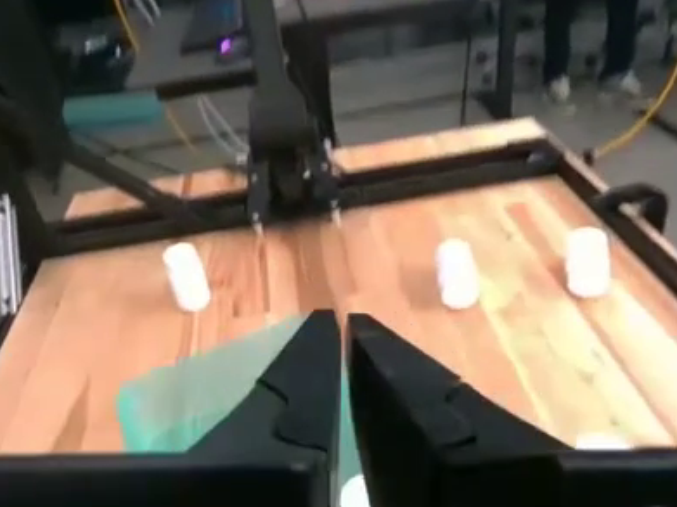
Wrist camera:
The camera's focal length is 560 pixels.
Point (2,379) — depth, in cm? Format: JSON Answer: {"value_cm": 57.1}
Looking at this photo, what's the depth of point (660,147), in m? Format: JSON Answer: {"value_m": 2.536}
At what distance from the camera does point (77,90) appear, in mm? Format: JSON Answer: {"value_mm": 3283}
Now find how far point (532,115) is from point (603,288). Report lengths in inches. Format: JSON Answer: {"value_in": 100.3}
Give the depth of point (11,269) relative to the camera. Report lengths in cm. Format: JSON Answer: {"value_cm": 67.1}
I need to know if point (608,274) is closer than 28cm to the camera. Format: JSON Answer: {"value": false}
